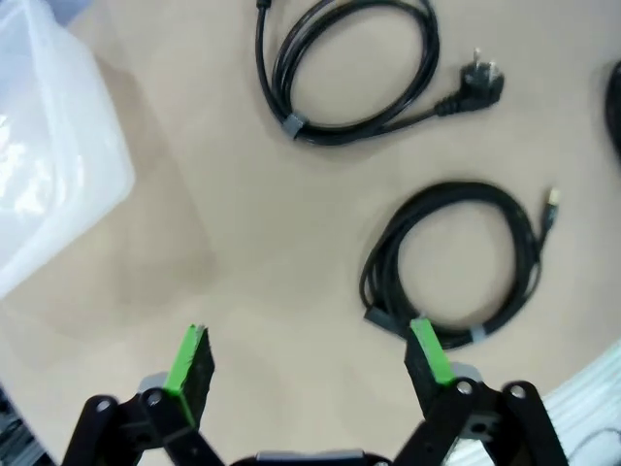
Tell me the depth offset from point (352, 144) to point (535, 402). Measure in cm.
-18.4 centimetres.
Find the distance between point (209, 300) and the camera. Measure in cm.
29.4 centimetres.
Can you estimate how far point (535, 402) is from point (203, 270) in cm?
26.3 centimetres.
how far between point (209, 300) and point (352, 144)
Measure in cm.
17.8 centimetres.
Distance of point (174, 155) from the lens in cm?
27.8 centimetres.
